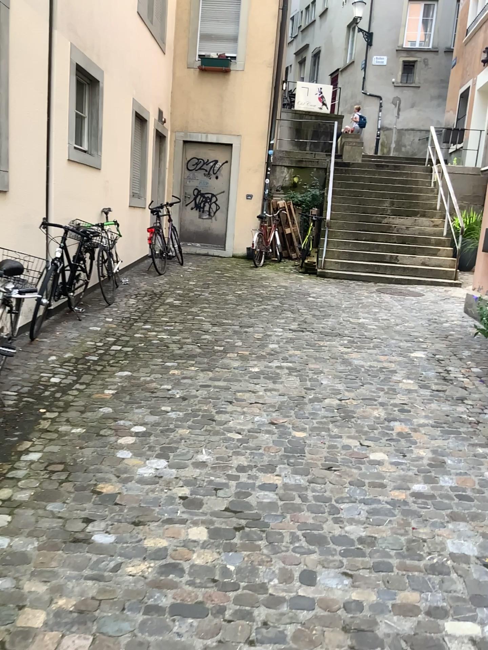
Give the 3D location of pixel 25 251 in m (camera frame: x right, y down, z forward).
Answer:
(-1.94, -0.59, 4.82)

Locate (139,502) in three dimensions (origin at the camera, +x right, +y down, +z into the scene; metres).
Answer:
(-0.49, 0.88, 2.58)

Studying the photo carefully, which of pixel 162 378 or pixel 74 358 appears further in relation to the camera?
pixel 74 358

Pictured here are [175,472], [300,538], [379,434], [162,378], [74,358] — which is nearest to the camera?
[300,538]

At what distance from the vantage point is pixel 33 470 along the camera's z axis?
281 centimetres

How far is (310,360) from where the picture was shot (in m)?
4.75

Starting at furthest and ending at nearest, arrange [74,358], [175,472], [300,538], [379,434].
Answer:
[74,358], [379,434], [175,472], [300,538]

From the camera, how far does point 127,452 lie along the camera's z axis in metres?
3.04

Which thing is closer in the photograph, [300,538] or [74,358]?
[300,538]

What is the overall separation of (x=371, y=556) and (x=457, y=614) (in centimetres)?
39

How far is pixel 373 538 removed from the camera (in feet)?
7.89

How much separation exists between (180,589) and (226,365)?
2528 millimetres

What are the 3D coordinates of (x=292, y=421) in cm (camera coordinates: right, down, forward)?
(32, 68, 353)

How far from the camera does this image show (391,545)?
2363 mm

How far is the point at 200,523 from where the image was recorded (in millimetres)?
2451

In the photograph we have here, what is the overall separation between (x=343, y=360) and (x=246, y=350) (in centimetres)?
87

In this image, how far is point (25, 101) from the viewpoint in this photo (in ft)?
15.9

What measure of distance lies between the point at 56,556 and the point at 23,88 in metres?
4.12

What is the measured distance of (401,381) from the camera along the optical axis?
4.36 metres

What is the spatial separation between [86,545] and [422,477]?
5.76ft

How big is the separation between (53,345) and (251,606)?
327 cm

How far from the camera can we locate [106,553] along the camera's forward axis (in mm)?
2236

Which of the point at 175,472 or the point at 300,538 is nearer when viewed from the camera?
the point at 300,538
